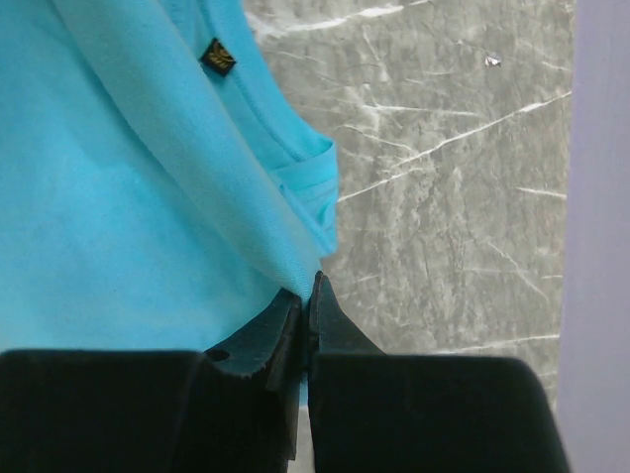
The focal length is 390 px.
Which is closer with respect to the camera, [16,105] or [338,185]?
[16,105]

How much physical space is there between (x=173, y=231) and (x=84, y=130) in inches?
2.19

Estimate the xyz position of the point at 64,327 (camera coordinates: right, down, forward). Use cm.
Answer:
(-11.4, 4.2, 17.9)

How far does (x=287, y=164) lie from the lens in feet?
0.778

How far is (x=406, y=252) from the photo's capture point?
300mm

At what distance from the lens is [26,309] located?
0.569 ft

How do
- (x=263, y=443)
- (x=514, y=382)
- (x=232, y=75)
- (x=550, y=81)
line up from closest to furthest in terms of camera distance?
(x=514, y=382) → (x=263, y=443) → (x=232, y=75) → (x=550, y=81)

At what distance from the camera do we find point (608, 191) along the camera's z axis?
1.074ft

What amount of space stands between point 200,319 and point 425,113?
0.206 meters

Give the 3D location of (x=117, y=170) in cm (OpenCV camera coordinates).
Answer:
(-8.7, -2.9, 17.1)

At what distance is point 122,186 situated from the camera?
0.568 feet

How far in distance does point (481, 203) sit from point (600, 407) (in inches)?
10.20

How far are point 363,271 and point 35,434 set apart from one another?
26.4 cm

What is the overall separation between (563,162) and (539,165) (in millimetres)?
30

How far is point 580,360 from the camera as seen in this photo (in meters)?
0.390

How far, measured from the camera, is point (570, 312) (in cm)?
38.9

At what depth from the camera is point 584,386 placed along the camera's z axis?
394 millimetres

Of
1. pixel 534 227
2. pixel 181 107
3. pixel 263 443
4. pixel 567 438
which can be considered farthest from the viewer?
pixel 567 438

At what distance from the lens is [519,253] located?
0.347 m

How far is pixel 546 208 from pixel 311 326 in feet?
1.091

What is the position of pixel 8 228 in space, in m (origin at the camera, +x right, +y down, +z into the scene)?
(-0.128, -0.003, 0.164)

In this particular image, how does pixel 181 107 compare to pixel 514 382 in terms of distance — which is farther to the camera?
pixel 181 107

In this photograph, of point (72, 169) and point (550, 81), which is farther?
point (550, 81)
